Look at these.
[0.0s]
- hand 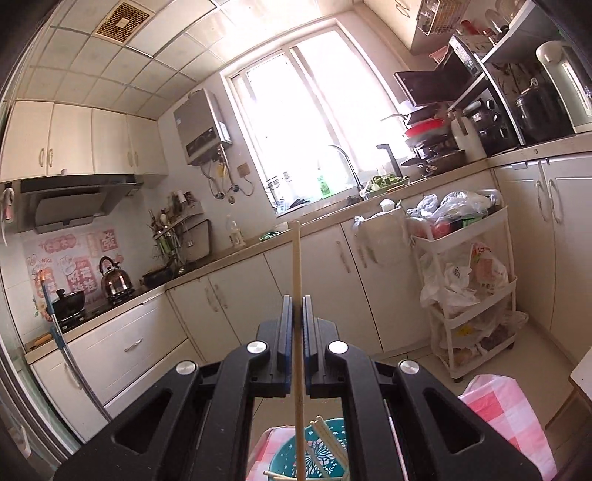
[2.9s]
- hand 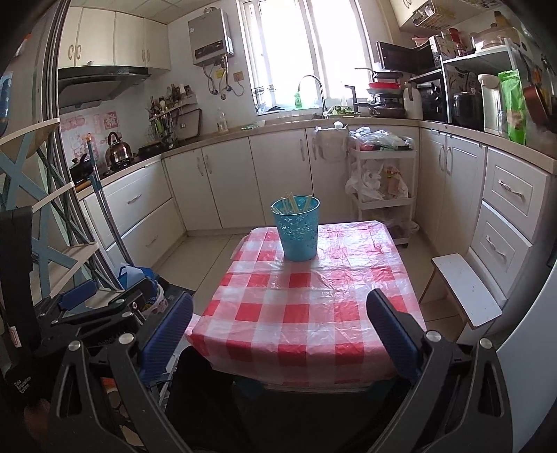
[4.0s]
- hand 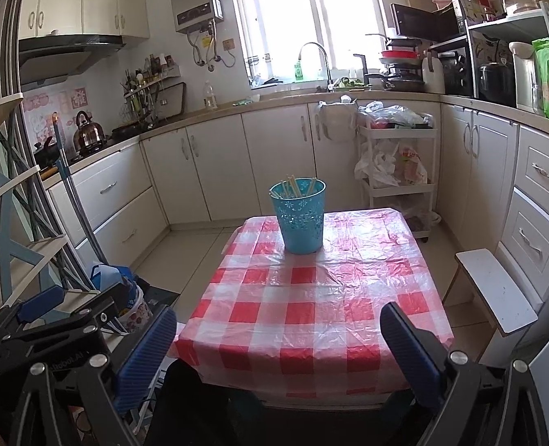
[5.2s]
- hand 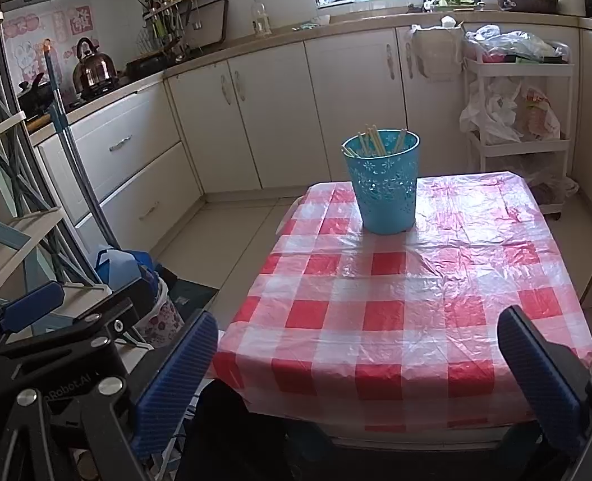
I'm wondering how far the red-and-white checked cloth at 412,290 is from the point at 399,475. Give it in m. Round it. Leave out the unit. 0.5
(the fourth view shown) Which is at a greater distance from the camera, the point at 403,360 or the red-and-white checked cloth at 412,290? red-and-white checked cloth at 412,290
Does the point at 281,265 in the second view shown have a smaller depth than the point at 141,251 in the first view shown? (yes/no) Yes.
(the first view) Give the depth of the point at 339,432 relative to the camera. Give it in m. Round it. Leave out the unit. 0.2
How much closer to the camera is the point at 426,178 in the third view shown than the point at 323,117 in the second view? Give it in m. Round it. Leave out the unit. 0.4
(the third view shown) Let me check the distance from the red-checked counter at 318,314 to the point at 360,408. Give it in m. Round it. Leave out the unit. 0.5
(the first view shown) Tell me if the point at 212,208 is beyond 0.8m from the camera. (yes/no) Yes.
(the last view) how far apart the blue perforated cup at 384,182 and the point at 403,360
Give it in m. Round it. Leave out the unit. 0.3
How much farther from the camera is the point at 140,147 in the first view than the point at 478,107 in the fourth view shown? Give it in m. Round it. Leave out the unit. 0.5
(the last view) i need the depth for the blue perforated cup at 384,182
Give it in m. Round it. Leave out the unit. 0.5
